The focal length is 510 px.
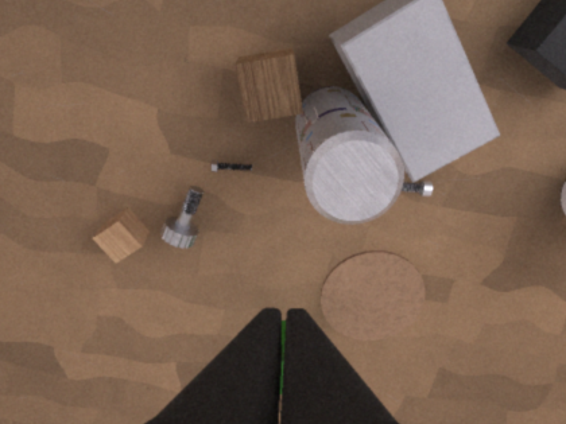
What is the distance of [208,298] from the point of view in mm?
450

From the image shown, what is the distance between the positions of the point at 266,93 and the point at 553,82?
218 mm

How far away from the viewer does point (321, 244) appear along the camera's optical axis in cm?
43.0

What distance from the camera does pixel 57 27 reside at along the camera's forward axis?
0.357m

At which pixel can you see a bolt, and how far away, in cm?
[228,166], 39.3 cm

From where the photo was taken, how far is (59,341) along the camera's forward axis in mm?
466

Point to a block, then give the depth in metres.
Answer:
(417, 80), 0.303 metres

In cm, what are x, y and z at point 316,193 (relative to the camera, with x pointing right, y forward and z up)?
(1.7, 26.6, 1.0)

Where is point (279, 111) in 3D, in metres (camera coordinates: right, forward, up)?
(-0.002, 0.344, 0.068)

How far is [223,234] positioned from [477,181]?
0.701 ft

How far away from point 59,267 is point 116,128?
0.449 feet

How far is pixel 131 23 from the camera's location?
357mm

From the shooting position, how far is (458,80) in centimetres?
30.3

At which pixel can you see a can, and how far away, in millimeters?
[347,158], 259 millimeters

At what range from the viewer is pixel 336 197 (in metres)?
0.267

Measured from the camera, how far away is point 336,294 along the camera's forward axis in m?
0.445

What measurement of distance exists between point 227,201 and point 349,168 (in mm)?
172
